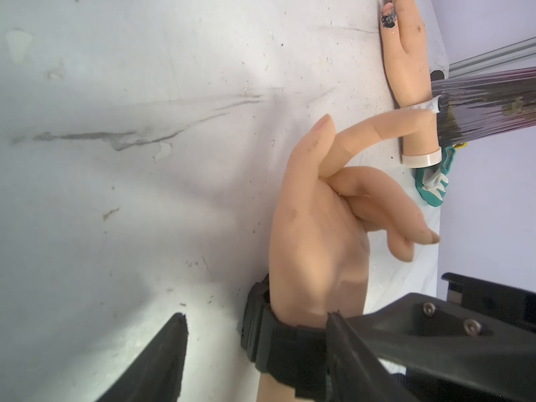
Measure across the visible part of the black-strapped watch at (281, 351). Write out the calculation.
Actual span ≈ 3.0 cm
Edge pixels: (262, 372), (307, 326)
Span in pixels = √((307 - 262)² + (372 - 326)²) = 64 px
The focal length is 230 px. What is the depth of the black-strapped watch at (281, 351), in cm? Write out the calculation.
Depth = focal length × actual span / span in pixels = 230 × 3.0 / 64 = 10.8 cm
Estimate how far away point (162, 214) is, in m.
0.110
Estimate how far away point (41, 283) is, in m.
0.082
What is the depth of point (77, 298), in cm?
8.9
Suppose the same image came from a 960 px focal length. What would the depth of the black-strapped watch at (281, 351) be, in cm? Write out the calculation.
Depth = focal length × actual span / span in pixels = 960 × 3.0 / 64 = 45.0 cm
